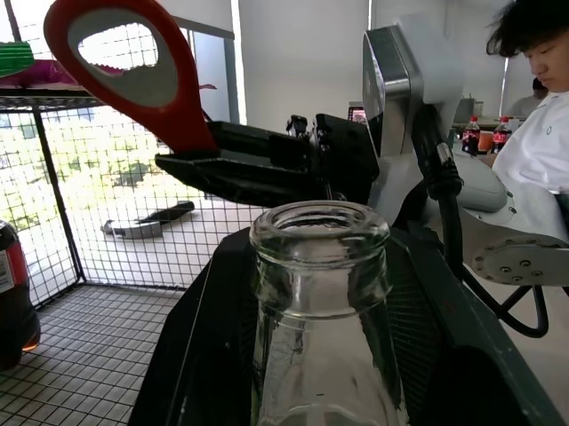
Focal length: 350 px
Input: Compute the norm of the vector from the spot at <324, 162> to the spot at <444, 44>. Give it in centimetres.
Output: 6.5 cm.
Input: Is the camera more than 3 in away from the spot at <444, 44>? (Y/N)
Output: Y.
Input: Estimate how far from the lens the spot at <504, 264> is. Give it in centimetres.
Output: 21.7 cm.
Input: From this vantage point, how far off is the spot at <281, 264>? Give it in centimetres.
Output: 7.1 cm.
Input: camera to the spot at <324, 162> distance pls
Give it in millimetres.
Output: 161 mm.
